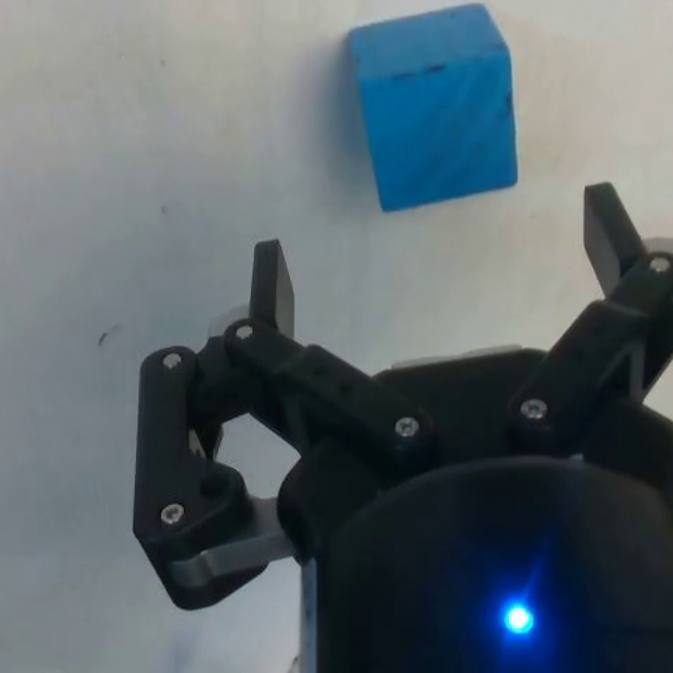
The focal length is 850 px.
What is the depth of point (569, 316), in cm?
39.5
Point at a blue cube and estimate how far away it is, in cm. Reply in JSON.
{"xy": [435, 105], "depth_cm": 28.0}
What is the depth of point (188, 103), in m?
0.327
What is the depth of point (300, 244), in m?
0.367
